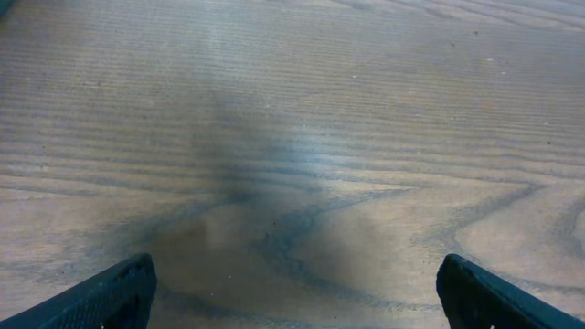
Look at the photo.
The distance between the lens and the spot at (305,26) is 25.8 centimeters.
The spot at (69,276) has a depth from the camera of 15.2 centimeters.
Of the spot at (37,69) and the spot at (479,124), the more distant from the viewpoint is the spot at (479,124).
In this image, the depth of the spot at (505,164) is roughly 23.0 centimeters.
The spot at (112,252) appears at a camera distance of 16.0 centimeters.
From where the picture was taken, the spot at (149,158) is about 18.5 centimeters away.
